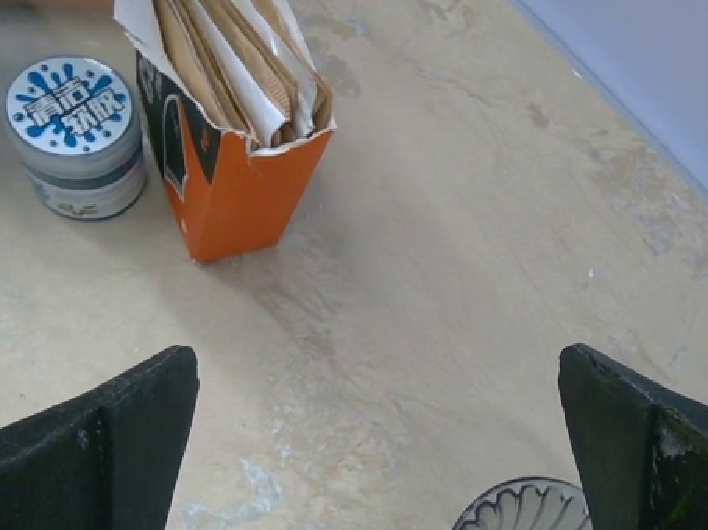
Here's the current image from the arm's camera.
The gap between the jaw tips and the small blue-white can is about 247 millimetres.
